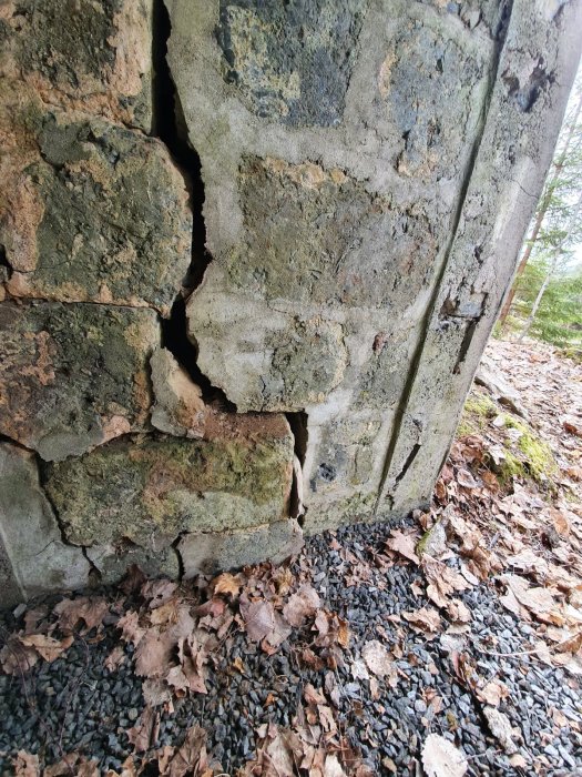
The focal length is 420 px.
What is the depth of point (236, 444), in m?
0.93
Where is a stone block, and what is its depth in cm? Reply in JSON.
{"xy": [176, 484], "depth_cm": 92.8}
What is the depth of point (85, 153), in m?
0.65
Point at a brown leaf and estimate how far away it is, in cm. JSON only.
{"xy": [47, 645], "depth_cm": 86.7}
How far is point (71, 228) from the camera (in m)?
0.69
